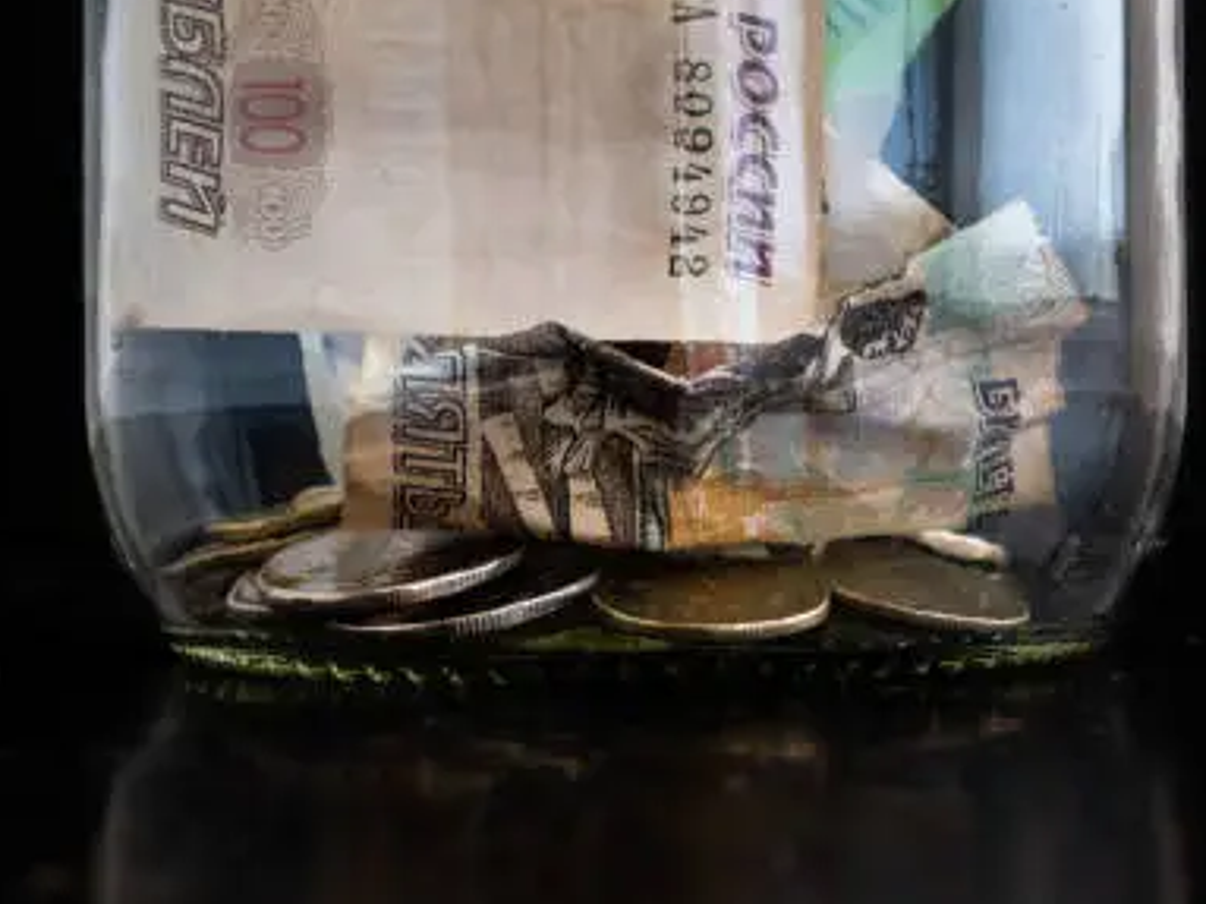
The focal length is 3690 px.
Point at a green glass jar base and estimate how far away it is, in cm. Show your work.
Position in the image: (615, 659)
Edges: (181, 653), (1100, 640)
Size in the image = √((1100 - 181)² + (653 - 640)²) = 919 px
Physical size ≈ 8.7 cm
Depth = focal length × physical size / size in the image = 3690 × 8.7 / 919 = 34.9 cm
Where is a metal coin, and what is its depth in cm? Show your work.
Position in the image: (382, 568)
Edges: (259, 581), (521, 555)
Size in the image = √((521 - 259)² + (581 - 555)²) = 263 px
Physical size ≈ 2.5 cm
Depth = focal length × physical size / size in the image = 3690 × 2.5 / 263 = 35.1 cm
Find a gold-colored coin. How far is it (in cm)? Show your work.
Position in the image: (716, 600)
Edges: (593, 600), (829, 600)
Size in the image = 829 - 593 = 236 px
Physical size ≈ 2.2 cm
Depth = focal length × physical size / size in the image = 3690 × 2.2 / 236 = 34.4 cm
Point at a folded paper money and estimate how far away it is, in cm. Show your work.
Position in the image: (735, 426)
Edges: (344, 477), (1056, 370)
Size in the image = √((1056 - 344)² + (477 - 370)²) = 720 px
Physical size ≈ 6.8 cm
Depth = focal length × physical size / size in the image = 3690 × 6.8 / 720 = 34.9 cm
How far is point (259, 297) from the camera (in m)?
0.348
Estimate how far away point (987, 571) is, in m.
0.365
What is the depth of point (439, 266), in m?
0.345
